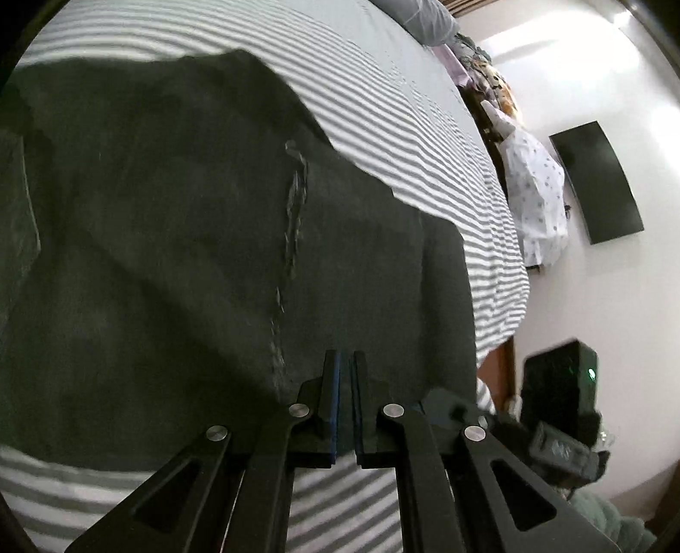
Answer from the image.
Input: What's the additional depth of pixel (214, 130) compared with the pants @ (168, 255) in centimeters? A rough figure will do. Return JSON.
Output: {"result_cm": 2}
Input: Depth estimate for pixel (426, 272), please. Report lengths in centimeters. A rough figure will do. Return JSON.
Output: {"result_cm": 23}
Input: Depth-wise, which is further back, pixel (518, 300) or pixel (528, 146)? Return JSON.
Output: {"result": "pixel (528, 146)"}
Input: Determine the distance from pixel (426, 272) to the pants @ (168, 255). Report lengths in centimeters. A rough figure will do. Return JSON.
Output: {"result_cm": 20}
Input: If I drew a straight line from pixel (172, 413) to pixel (518, 300), how long would it be in centimeters? A rough figure will do. Return JSON.
Output: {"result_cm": 74}
